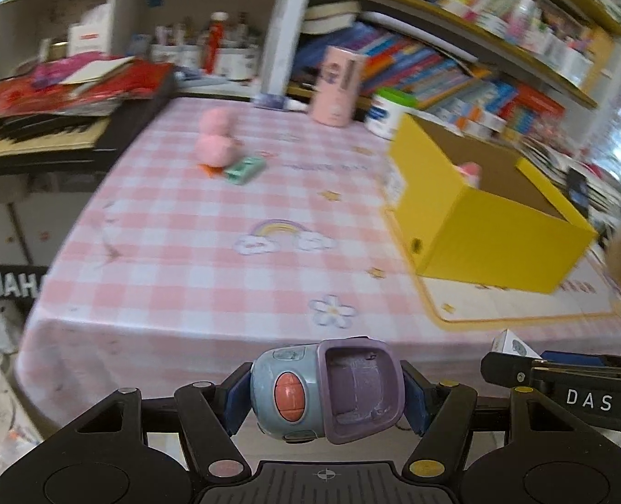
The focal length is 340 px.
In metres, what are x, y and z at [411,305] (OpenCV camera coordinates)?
(0.100, 0.052, 0.328)

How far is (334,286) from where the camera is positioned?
0.33 meters

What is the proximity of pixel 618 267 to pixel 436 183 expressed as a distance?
554 mm

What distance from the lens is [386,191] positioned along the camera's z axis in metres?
0.48

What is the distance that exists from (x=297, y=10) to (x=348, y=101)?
22.9cm

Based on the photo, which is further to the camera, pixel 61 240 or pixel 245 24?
pixel 61 240

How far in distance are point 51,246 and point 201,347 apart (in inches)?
41.82

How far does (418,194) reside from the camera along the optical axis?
15.29 inches

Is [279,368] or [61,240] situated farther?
[61,240]

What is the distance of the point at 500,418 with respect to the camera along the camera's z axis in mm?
76

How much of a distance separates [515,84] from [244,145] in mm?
851

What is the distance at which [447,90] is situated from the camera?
794 millimetres

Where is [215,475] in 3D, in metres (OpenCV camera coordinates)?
(-0.019, 0.043, 0.054)

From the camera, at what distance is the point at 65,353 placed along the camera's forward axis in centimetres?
24.2

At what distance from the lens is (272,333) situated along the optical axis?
26.8cm

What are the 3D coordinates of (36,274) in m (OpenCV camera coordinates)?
(-0.715, 0.036, 0.685)

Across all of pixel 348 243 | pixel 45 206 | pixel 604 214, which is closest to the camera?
pixel 348 243

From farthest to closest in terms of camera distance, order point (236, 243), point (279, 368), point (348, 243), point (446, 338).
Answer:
point (348, 243) → point (236, 243) → point (446, 338) → point (279, 368)

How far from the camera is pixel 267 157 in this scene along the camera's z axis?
1.647ft

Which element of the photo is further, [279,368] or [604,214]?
[604,214]

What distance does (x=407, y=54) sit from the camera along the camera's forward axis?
0.73 m

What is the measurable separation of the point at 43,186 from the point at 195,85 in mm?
566

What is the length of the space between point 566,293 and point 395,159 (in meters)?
0.34
